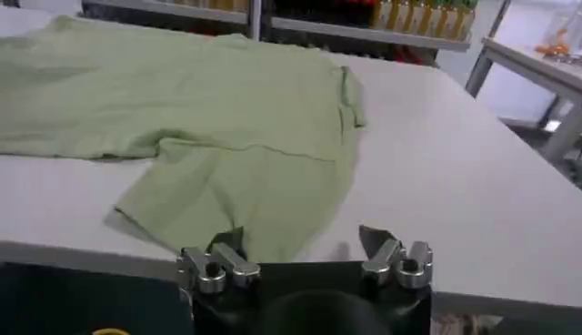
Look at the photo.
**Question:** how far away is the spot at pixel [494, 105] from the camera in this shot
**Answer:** 2.17 metres.

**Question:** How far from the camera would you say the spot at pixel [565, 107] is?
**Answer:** 2.16 metres.

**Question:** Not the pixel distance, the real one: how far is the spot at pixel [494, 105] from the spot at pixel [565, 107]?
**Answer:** 0.51 metres.

